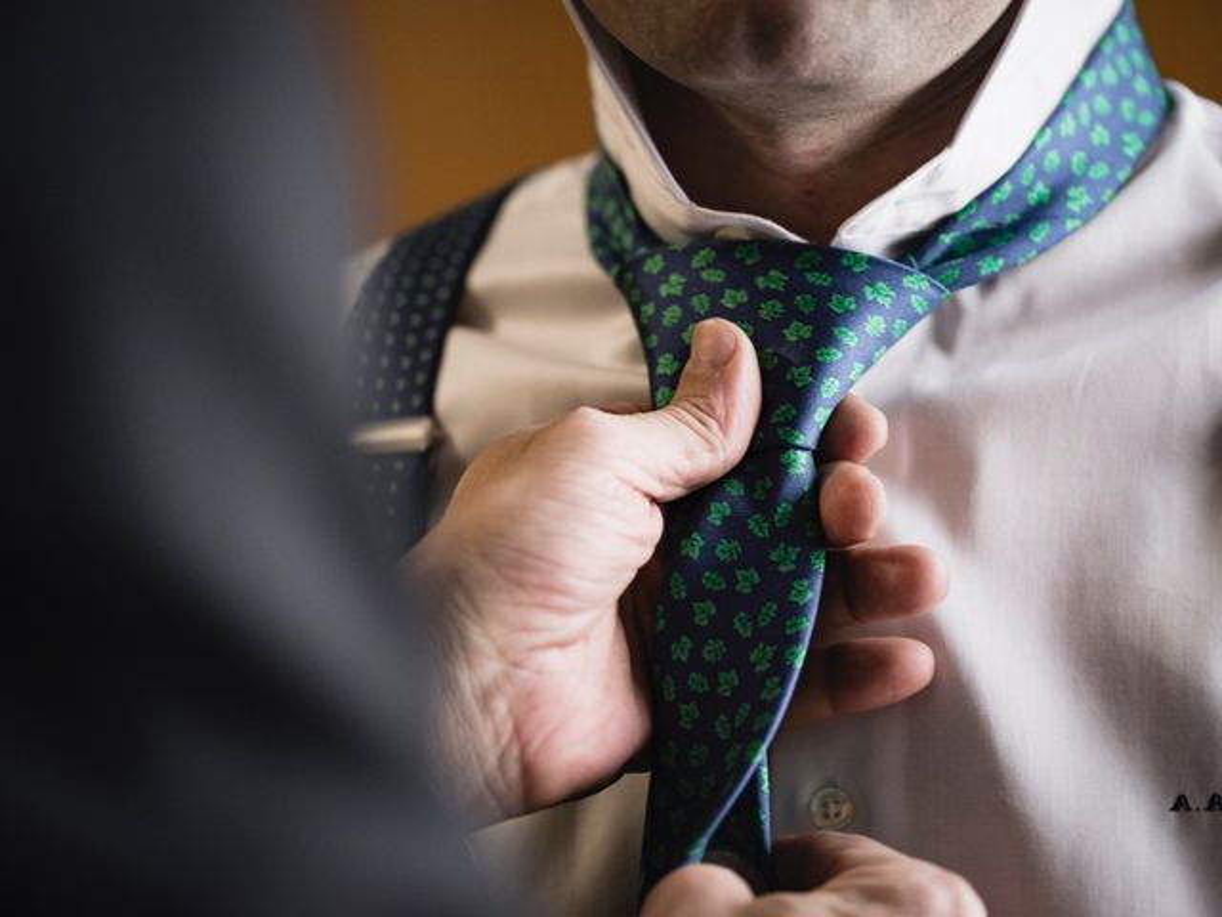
**So how far away from us is the tie knot in this picture in centimeters?**
42.1 cm.

